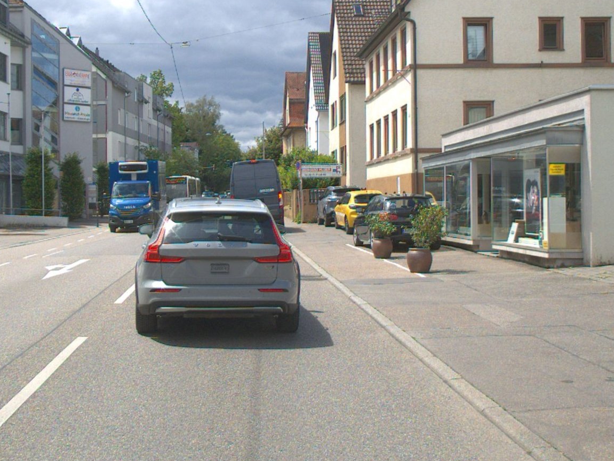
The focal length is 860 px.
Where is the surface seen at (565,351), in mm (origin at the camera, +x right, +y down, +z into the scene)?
(2450, 1085, 8444)

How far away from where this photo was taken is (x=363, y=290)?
46.2ft

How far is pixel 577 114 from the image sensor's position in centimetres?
1644

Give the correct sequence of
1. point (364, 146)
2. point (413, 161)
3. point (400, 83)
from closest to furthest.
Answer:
point (413, 161)
point (400, 83)
point (364, 146)

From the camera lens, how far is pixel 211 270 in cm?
884

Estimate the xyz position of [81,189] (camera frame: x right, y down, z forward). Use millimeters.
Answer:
(-13602, -2338, 51104)

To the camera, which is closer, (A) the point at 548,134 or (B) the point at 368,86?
(A) the point at 548,134

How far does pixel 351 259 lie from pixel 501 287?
21.9ft

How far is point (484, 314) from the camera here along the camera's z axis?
36.4 ft

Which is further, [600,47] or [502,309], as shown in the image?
[600,47]

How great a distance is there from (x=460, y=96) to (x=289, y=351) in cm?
2391

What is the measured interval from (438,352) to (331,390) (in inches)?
73.7

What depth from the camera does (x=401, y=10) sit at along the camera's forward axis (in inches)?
1217

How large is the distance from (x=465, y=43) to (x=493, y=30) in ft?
3.53

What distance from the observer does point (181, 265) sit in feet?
28.9

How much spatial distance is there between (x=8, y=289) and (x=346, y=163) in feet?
117

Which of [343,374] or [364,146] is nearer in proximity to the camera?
[343,374]

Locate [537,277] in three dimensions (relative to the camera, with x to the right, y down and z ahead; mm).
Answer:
(3880, 749, 14920)

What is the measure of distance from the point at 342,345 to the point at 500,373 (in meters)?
1.99

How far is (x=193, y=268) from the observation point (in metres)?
8.85

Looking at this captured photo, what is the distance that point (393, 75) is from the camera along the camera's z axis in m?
34.8

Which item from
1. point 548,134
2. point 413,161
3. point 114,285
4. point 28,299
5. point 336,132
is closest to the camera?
point 28,299

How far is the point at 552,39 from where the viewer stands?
3170 centimetres
